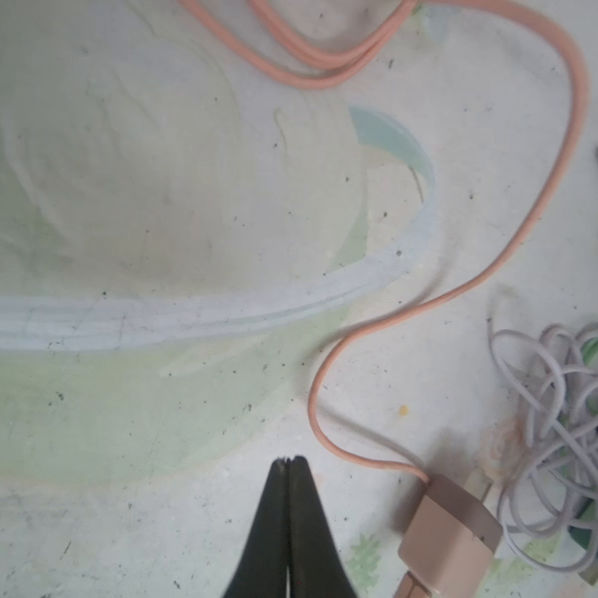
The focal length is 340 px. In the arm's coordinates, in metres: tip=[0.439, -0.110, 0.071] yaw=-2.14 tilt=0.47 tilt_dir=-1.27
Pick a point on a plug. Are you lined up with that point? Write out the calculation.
Plug: pixel (454, 534)
Where the gripper would land: (246, 394)
Gap right in the picture: about 0.097 m
Gap up in the picture: about -0.071 m
Picture right, in the arm's axes = (cos(yaw), sin(yaw)) = (cos(-2.14), sin(-2.14)) = (-0.539, -0.842)
Picture up, in the arm's axes = (-sin(yaw), cos(yaw)) = (0.842, -0.539)
Move = gap right * picture right + gap up * picture up = 0.097 * (-0.539, -0.842) + (-0.071) * (0.842, -0.539) = (-0.112, -0.043) m
New position = tip + move = (0.439, -0.110) + (-0.112, -0.043) = (0.327, -0.153) m
Distance to move = sqrt((-0.112)^2 + (-0.043)^2) = 0.120 m
Lined up (within 0.02 m)? 0.120 >= 0.02, so no
